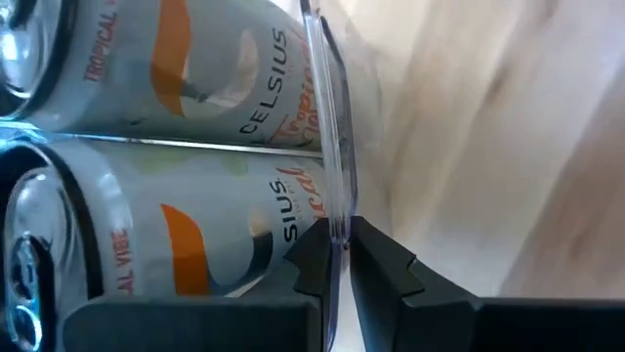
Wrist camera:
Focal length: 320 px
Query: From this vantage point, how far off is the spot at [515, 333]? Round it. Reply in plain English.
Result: Approximately 4 centimetres.
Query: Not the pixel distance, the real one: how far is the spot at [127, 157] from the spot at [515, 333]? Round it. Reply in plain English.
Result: Just about 8 centimetres.
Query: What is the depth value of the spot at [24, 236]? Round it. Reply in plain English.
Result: That's 7 centimetres.
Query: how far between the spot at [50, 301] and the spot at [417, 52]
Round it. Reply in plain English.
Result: That's roughly 17 centimetres.
